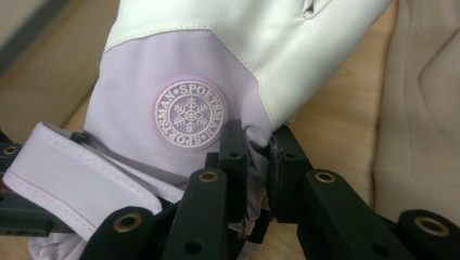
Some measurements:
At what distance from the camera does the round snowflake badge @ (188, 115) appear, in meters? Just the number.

0.093

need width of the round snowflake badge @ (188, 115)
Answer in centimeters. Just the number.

2.8

